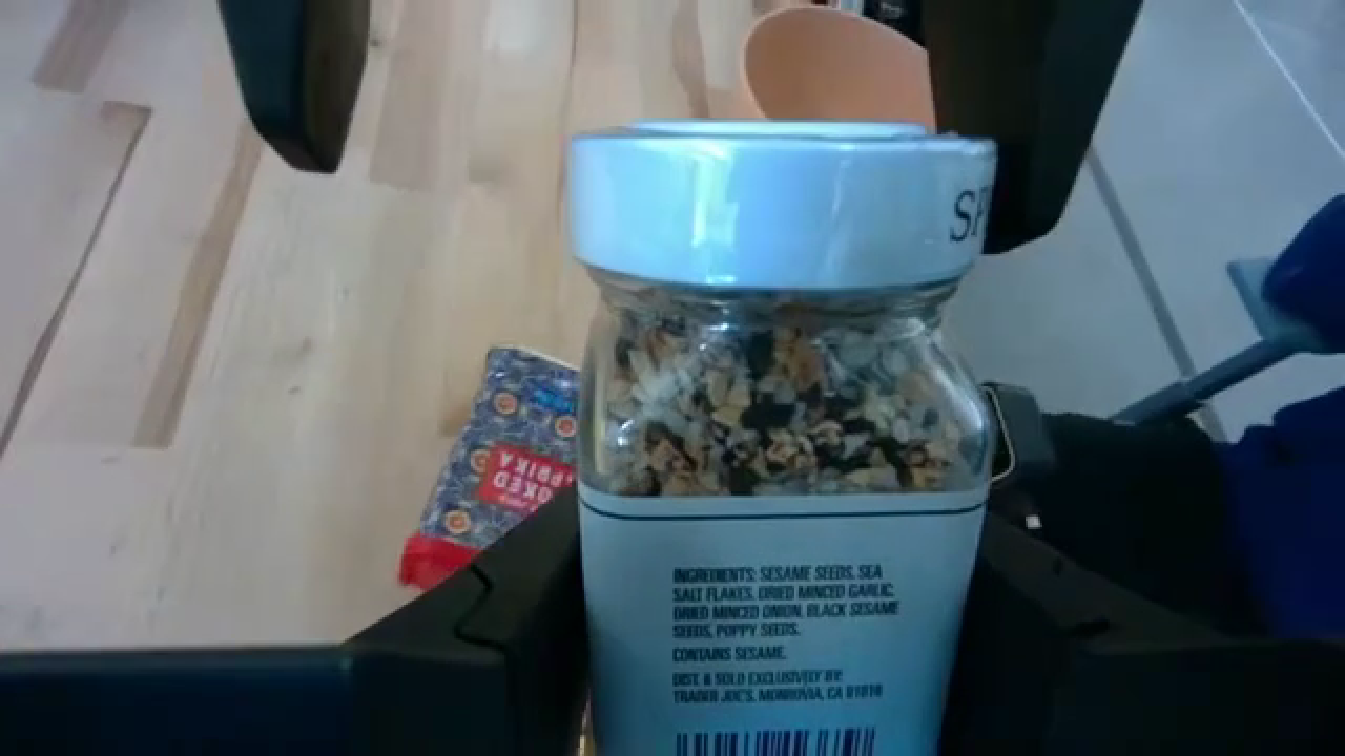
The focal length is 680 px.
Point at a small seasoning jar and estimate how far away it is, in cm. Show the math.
Pixel: (787, 433)
Endpoints: (581, 438), (990, 438)
Apparent size = 990 - 581 = 409 px
Actual size ~ 4.0 cm
Distance = focal length * actual size / apparent size = 680 * 4.0 / 409 = 6.7 cm
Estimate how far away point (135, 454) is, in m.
0.229
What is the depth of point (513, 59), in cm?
37.9
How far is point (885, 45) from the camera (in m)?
0.387
